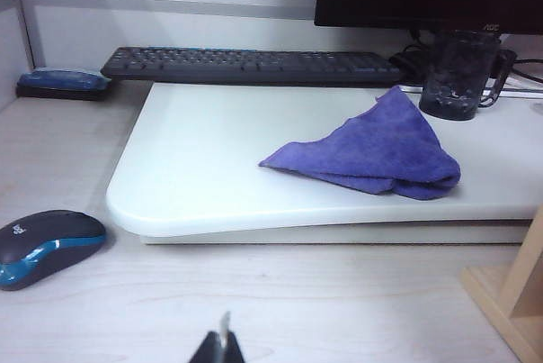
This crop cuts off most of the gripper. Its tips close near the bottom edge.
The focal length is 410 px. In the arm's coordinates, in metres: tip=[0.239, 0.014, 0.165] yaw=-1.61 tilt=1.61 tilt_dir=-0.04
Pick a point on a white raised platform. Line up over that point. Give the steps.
White raised platform: pixel (202, 199)
Going straight down, the gripper lands: below the image
Gap right in the image ~ -0.035 m
Gap up in the image ~ 0.229 m
Image right, in the arm's axes = (cos(yaw), sin(yaw)) = (cos(-1.61), sin(-1.61)) = (-0.039, -0.999)
Image up, in the arm's axes = (-sin(yaw), cos(yaw)) = (0.999, -0.039)
Move = gap right * image right + gap up * image up = -0.035 * (-0.039, -0.999) + 0.229 * (0.999, -0.039) = (0.230, 0.026) m
Goal = tip + move = (0.239, 0.014) + (0.230, 0.026) = (0.469, 0.040) m
Length of the move = sqrt(0.230**2 + 0.026**2) = 0.231 m
Lined up before moving (within 0.02 m)? 0.231 >= 0.02, so no
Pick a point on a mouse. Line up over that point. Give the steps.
Mouse: pixel (35, 247)
Going straight down, the gripper lands: below the image
Gap right in the image ~ -0.155 m
Gap up in the image ~ 0.186 m
Image right, in the arm's axes = (cos(yaw), sin(yaw)) = (cos(-1.61), sin(-1.61)) = (-0.039, -0.999)
Image up, in the arm's axes = (-sin(yaw), cos(yaw)) = (0.999, -0.039)
Move = gap right * image right + gap up * image up = -0.155 * (-0.039, -0.999) + 0.186 * (0.999, -0.039) = (0.192, 0.148) m
Goal = tip + move = (0.239, 0.014) + (0.192, 0.148) = (0.431, 0.162) m
Length of the move = sqrt(0.192**2 + 0.148**2) = 0.242 m
Lined up before moving (within 0.02 m)? 0.242 >= 0.02, so no
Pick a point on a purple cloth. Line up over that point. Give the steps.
Purple cloth: pixel (372, 149)
Going straight down, the gripper lands: below the image
Gap right in the image ~ 0.112 m
Gap up in the image ~ 0.276 m
Image right, in the arm's axes = (cos(yaw), sin(yaw)) = (cos(-1.61), sin(-1.61)) = (-0.039, -0.999)
Image up, in the arm's axes = (-sin(yaw), cos(yaw)) = (0.999, -0.039)
Move = gap right * image right + gap up * image up = 0.112 * (-0.039, -0.999) + 0.276 * (0.999, -0.039) = (0.271, -0.123) m
Goal = tip + move = (0.239, 0.014) + (0.271, -0.123) = (0.510, -0.109) m
Length of the move = sqrt(0.271**2 + (-0.123)**2) = 0.298 m
Lined up before moving (within 0.02 m)? 0.298 >= 0.02, so no
